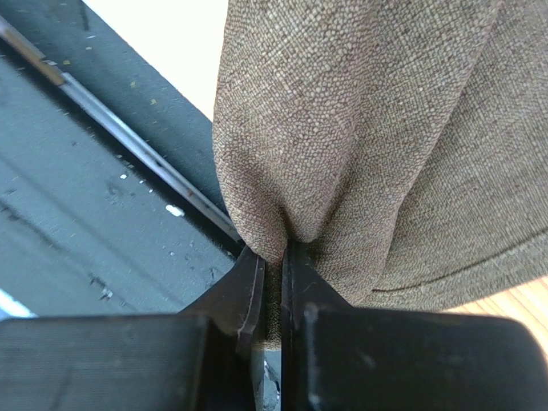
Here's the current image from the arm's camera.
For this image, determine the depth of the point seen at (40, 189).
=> About 6.3 inches.
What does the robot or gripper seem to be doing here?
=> Gripping a piece of cloth
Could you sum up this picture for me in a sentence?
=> A dark two-jawed gripper pinches a piece of brownish-grey textured fabric above a worn, dark blue-grey surface, with some light wood visible at the right.
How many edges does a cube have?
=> Twelve
